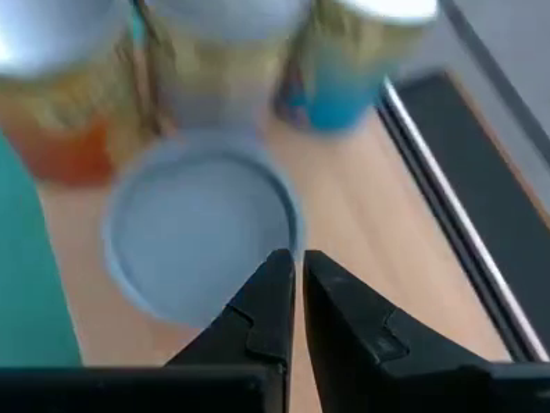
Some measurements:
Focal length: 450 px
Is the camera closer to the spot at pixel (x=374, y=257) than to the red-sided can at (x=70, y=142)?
No
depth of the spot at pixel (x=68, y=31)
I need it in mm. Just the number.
149
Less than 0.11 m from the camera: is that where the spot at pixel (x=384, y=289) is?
No
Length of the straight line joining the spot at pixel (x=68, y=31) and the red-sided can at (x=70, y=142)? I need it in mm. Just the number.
50
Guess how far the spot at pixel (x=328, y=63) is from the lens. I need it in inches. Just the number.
8.1
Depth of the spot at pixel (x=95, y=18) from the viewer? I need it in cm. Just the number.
15.2
